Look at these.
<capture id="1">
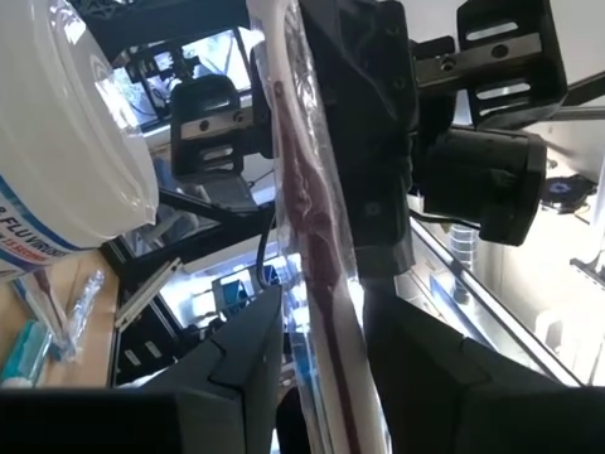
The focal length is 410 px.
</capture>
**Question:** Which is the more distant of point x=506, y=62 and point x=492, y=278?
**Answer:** I'd go with point x=492, y=278.

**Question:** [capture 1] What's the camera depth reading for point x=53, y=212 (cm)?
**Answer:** Roughly 14.4 cm.

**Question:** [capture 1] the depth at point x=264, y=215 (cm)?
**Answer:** Roughly 70.4 cm from the viewpoint.

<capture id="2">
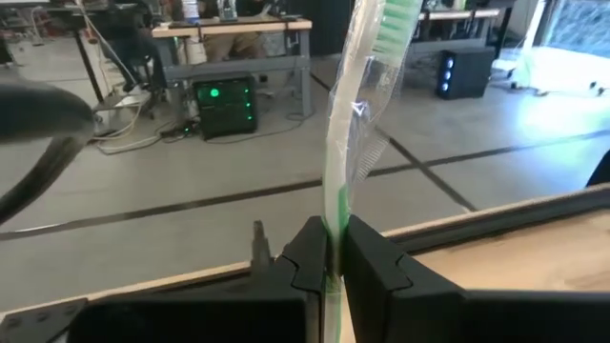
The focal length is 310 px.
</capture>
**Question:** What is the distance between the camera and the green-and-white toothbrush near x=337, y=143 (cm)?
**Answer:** It's 8.1 cm away.

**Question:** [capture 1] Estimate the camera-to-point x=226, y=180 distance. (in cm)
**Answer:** I'd estimate 21.7 cm.

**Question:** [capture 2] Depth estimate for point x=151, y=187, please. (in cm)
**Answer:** Around 208.5 cm.

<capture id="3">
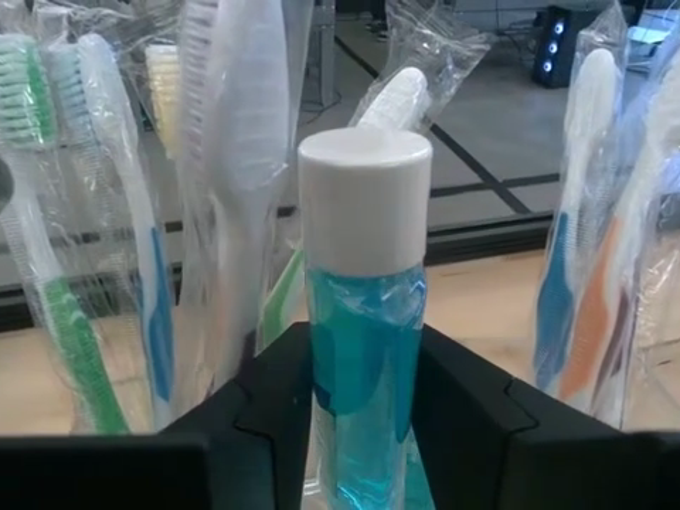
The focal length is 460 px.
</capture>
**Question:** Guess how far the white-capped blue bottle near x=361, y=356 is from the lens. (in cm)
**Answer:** Estimated at 7.9 cm.

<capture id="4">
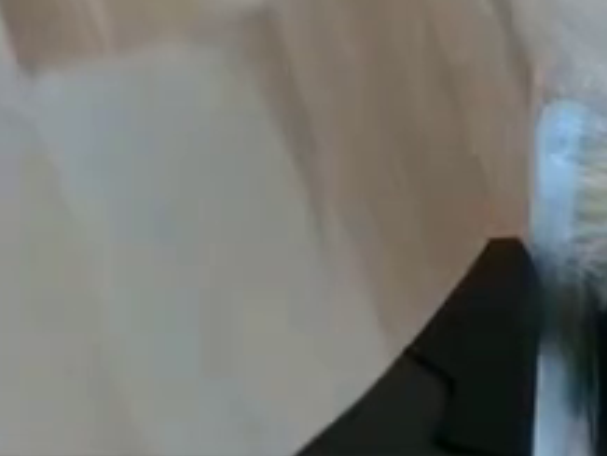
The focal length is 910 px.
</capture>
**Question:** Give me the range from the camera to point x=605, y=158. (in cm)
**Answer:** That's 13.3 cm.

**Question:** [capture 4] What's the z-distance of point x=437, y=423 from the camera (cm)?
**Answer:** Point x=437, y=423 sits about 6.5 cm away.

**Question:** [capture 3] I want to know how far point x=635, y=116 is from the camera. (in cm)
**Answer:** Roughly 13.2 cm.

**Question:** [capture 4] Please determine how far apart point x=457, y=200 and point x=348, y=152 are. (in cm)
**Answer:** Estimated: 1.9 cm.

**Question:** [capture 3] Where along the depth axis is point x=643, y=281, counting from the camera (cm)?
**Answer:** Maybe 14.1 cm.

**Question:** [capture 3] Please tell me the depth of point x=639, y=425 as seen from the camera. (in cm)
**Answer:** 22.6 cm or so.

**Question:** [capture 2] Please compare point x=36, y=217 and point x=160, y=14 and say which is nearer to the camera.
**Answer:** Point x=36, y=217 is closer.

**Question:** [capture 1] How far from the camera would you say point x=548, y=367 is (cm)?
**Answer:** About 284.1 cm.

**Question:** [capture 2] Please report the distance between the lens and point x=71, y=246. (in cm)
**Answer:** Close to 161.0 cm.

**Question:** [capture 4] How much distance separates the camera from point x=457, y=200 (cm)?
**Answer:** Around 14.0 cm.

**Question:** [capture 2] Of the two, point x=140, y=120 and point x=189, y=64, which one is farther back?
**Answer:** My answer is point x=140, y=120.

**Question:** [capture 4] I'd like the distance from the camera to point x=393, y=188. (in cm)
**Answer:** Depth: 14.2 cm.

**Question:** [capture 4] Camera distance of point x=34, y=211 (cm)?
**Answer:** Maybe 15.7 cm.

